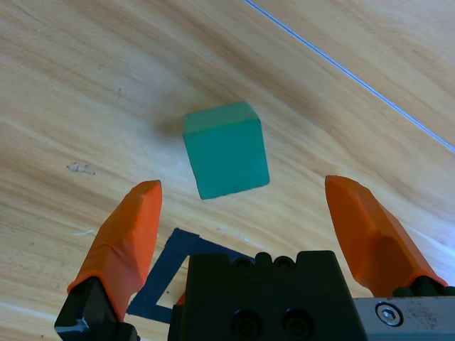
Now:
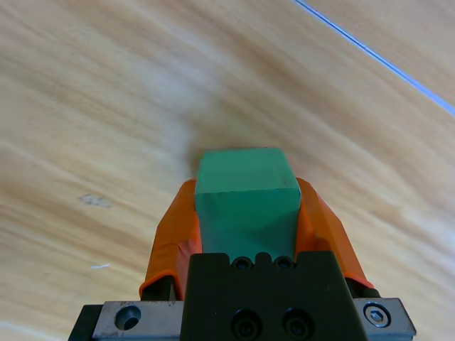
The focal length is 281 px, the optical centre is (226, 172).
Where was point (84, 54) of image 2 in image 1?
[75, 37]
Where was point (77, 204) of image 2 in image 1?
[64, 172]
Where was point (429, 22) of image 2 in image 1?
[340, 18]
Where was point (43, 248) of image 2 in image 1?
[30, 217]
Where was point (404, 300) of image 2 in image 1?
hidden
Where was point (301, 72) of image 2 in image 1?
[251, 54]
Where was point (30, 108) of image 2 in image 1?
[25, 83]
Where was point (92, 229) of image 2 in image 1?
[78, 195]
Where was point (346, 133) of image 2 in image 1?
[289, 104]
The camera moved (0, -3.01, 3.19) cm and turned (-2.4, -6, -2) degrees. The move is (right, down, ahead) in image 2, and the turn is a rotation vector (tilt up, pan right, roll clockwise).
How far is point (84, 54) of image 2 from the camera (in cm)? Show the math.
In image 1: (75, 37)
Lens distortion: small
Without the rotation = (75, 37) rotated by (2.4, 6, 2) degrees = (113, 25)
Parallax in x = 113 − 84 = 29 px
Pixels from centre = 113 − 226 = -113 px
Depth = (focal length × move right − pixels from centre × move ahead) / parallax = (281 × 0 − (-113) × 3.19) / 29 = (0 − (-360.47)) / 29 = 360.47 / 29 = 12.4 cm
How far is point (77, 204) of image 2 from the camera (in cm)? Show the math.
In image 1: (64, 172)
Lens distortion: small
Without the rotation = (64, 172) rotated by (2.4, 6, 2) degrees = (101, 156)
Parallax in y = 156 − 204 = -48 px
Pixels from centre = 156 − 172 = -16 px
Depth = (focal length × move down − pixels from centre × move ahead) / parallax = (281 × (-3.01) − (-16) × 3.19) / (-48) = (-845.81 − (-51.04)) / (-48) = -794.77 / (-48) = 16.6 cm
